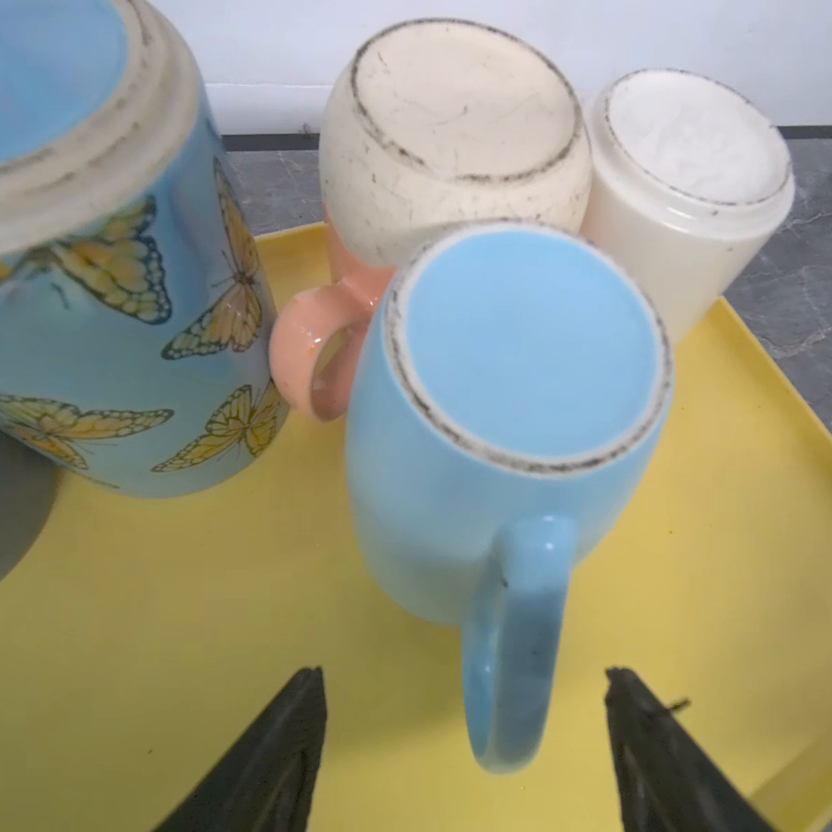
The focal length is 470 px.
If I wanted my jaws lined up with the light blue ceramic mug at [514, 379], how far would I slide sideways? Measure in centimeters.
right 1.0 cm

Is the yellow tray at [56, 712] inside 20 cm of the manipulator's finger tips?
yep

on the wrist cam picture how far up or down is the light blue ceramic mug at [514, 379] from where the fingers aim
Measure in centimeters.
up 5.6 cm

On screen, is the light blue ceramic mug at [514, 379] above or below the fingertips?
above

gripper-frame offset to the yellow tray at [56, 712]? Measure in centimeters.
left 11.9 cm / down 4.4 cm / forward 2.7 cm

